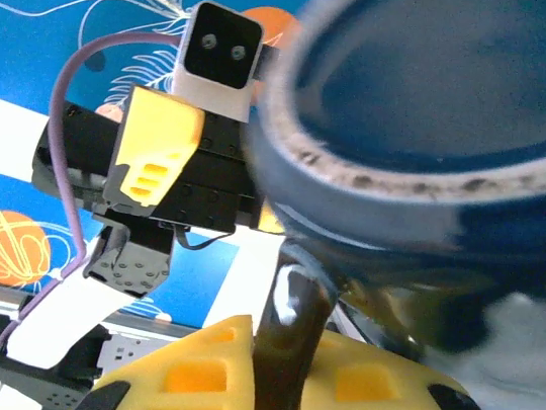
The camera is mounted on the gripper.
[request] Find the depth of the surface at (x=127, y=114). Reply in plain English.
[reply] Estimated at 16.4 cm.
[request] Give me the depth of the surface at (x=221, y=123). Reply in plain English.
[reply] I'd say 23.6 cm.
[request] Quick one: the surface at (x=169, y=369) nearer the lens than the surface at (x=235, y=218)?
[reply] yes
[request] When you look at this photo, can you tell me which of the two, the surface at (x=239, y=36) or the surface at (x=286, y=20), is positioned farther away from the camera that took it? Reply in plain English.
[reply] The surface at (x=286, y=20), I'd say.
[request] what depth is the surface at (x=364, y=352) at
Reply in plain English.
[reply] Its depth is about 7.4 cm.
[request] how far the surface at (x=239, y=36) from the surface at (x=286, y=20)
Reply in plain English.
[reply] The distance is about 45.2 cm.
